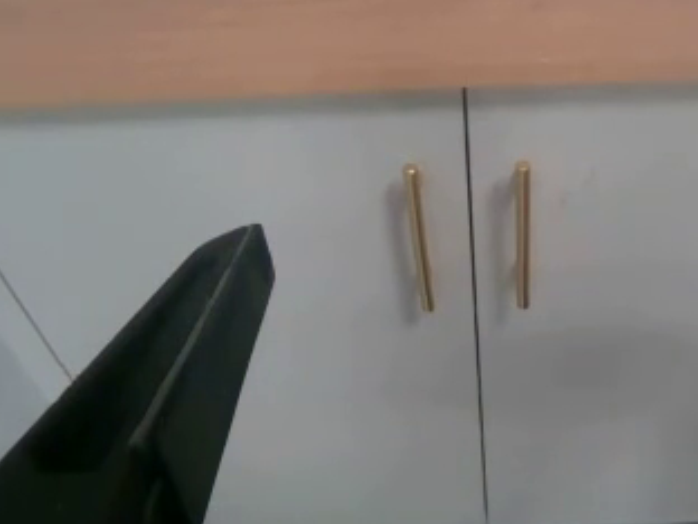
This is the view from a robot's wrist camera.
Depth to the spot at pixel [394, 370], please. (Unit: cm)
Approximately 69.7 cm.

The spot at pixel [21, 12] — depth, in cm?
Approximately 58.6 cm.

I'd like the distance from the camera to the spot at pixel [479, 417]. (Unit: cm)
Approximately 74.4 cm.

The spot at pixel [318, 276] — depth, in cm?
Approximately 61.2 cm.

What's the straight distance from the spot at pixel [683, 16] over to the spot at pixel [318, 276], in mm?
Approximately 340 mm.

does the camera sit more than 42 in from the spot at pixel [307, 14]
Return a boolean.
False

